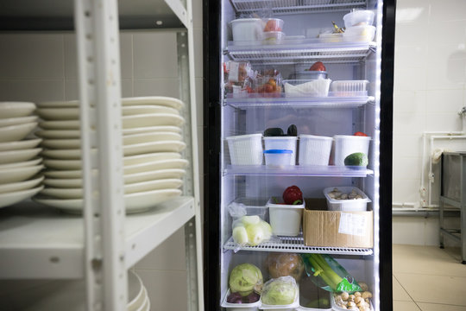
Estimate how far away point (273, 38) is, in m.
1.879
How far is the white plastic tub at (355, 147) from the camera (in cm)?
184.9
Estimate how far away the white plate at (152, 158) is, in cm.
75.4
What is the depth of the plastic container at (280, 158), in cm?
188.7
